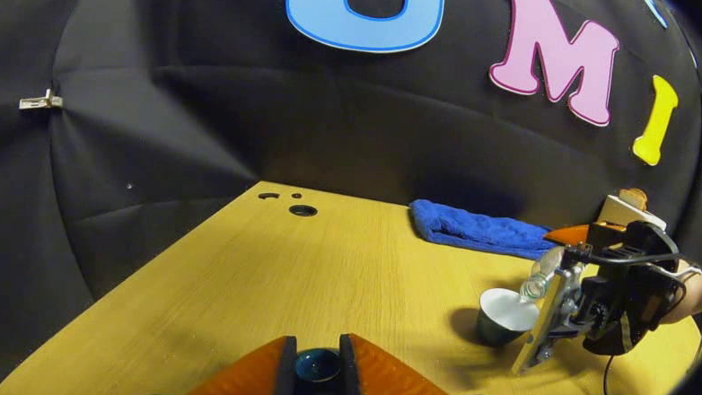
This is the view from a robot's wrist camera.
How far is the dark teacup lid located at (318, 370) to the wooden table located at (240, 301)? -> Just about 190 millimeters.
Checking: how far is the dark teacup lid located at (318, 370) from my camera right now? -> 109 millimeters or so.
Camera-wise, the folded blue towel located at (474, 228) or the spot at pixel (259, 394), which is closer? -> The spot at pixel (259, 394) is closer to the camera.
How far from the camera would you say the wooden table located at (240, 301) is? -> It's roughly 268 millimeters from the lens.
What distance is the spot at pixel (494, 125) from the camera at? -> About 539 millimeters.
